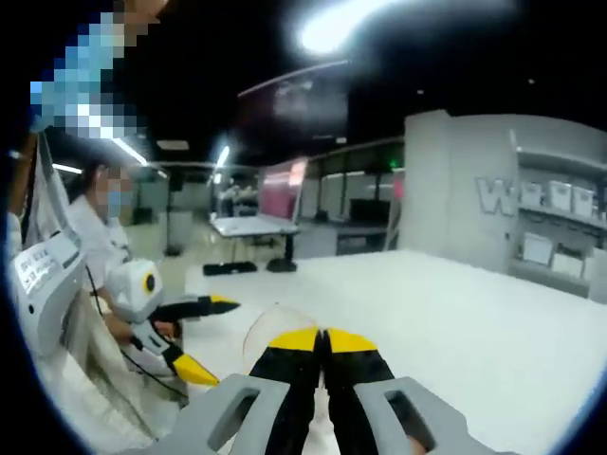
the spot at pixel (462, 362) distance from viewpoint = 0.7 ft
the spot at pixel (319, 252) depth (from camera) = 8.2 ft
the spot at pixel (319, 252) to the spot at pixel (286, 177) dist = 5.9 ft
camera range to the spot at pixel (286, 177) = 2.5 ft
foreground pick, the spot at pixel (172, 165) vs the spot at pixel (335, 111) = The spot at pixel (335, 111)
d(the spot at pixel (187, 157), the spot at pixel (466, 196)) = 15.3 ft
